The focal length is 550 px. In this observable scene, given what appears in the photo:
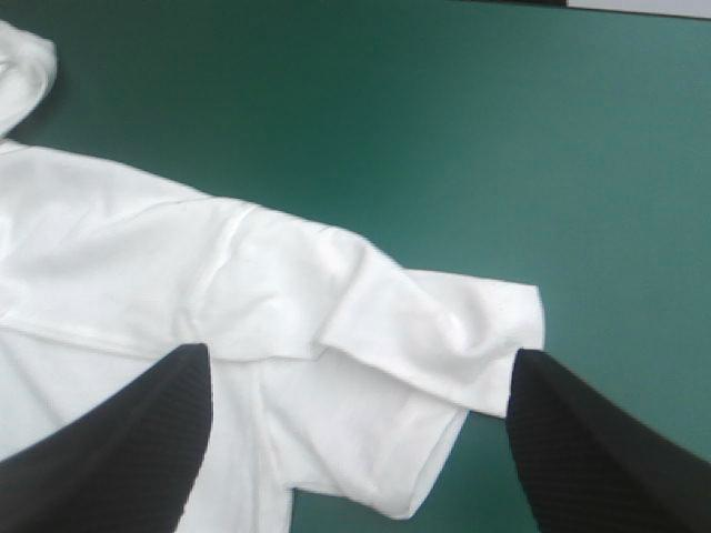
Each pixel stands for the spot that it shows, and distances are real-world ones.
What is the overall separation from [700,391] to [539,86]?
166 mm

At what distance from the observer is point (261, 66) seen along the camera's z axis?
1.116 ft

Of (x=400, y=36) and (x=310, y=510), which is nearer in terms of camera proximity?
(x=310, y=510)

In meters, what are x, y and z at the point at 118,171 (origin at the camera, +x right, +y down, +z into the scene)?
(-0.142, -0.042, 0.333)

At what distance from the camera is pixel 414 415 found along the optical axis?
0.254 metres

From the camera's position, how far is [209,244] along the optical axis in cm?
30.5

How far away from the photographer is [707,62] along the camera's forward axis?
28.0cm

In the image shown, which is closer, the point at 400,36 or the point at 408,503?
the point at 408,503

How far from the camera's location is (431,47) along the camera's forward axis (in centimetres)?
31.8

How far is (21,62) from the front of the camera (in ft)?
1.221

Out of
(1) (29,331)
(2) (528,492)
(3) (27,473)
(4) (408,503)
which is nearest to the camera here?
(3) (27,473)

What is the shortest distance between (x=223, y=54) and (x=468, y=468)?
0.905 feet

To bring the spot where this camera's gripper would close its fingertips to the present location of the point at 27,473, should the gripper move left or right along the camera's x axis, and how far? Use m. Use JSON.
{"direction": "left", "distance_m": 0.043}

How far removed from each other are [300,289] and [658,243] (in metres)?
0.173

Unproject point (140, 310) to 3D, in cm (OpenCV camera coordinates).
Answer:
(-11.6, 3.8, 30.0)

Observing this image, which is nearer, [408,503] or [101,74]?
[408,503]

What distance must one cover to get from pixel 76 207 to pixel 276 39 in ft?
0.521

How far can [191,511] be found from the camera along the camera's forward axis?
0.254m

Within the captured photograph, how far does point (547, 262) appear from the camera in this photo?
0.871ft

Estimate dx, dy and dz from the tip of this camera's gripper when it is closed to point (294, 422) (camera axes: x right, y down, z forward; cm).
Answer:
(-2.9, 5.2, 13.4)

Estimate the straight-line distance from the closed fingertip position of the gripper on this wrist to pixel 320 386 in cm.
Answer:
14.7

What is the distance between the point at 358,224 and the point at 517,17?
14.9cm

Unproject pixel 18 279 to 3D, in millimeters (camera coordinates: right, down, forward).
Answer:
(-196, 23, 324)

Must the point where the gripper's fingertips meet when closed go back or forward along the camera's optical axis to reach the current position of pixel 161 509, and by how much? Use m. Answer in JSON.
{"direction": "back", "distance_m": 0.026}

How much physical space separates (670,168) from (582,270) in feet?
0.218

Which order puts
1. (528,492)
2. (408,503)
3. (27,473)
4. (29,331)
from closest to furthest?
(27,473)
(528,492)
(408,503)
(29,331)

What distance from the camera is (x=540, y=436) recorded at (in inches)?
4.09
